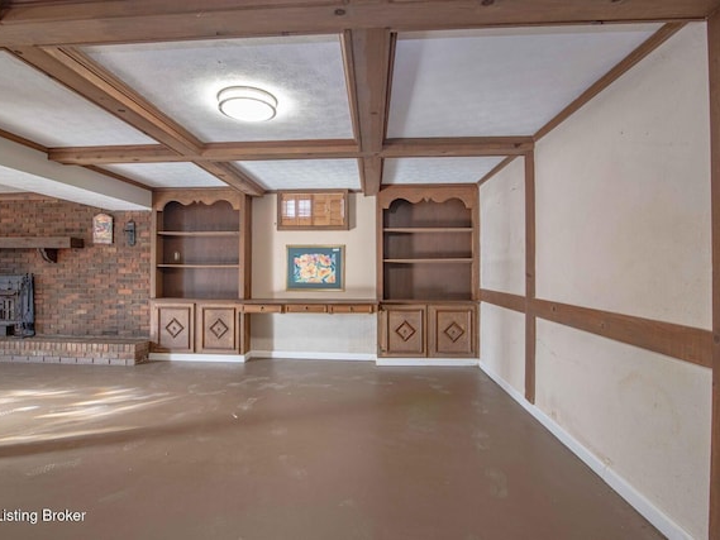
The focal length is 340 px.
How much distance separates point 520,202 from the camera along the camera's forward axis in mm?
3280

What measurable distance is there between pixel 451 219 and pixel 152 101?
3765 mm

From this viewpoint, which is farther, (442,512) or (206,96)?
(206,96)

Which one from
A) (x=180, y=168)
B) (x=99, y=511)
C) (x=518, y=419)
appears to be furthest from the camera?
(x=180, y=168)

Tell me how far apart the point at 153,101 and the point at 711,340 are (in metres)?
3.22

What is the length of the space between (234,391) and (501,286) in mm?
3055

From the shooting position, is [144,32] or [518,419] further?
[518,419]

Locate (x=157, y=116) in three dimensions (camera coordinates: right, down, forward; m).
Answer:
(-1.44, -1.09, 2.35)

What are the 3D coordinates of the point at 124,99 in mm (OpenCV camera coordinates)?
(-1461, -1058, 2039)

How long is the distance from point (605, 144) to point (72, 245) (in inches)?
238

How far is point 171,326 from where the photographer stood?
15.1 ft

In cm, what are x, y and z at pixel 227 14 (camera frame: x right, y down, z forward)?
(-52, -100, 131)

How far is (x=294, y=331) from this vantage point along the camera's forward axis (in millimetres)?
4784

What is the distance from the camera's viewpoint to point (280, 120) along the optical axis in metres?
2.50

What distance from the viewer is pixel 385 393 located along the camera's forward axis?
11.3 feet

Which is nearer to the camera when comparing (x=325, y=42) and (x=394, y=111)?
(x=325, y=42)

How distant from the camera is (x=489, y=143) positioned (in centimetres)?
294

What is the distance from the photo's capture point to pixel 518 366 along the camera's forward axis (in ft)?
11.0

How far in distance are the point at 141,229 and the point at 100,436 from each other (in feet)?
10.3

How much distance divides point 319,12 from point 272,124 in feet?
4.43

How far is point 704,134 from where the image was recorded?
1485 mm

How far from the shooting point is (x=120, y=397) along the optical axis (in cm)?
321

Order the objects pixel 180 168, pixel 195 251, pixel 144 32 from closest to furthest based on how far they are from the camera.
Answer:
pixel 144 32 → pixel 180 168 → pixel 195 251
